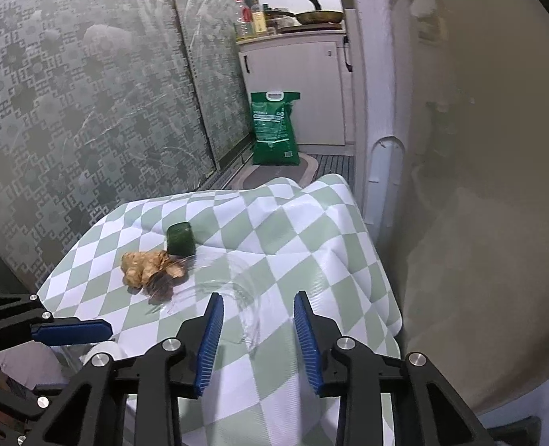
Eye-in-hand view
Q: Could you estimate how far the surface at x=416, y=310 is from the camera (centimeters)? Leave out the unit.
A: 19
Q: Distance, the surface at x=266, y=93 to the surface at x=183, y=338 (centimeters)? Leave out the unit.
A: 137
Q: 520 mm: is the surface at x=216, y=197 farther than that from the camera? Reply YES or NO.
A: NO
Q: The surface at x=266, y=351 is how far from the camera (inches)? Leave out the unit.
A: 5
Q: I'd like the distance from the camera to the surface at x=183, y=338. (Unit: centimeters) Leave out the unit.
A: 8
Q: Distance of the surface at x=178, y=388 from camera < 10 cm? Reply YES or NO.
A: YES
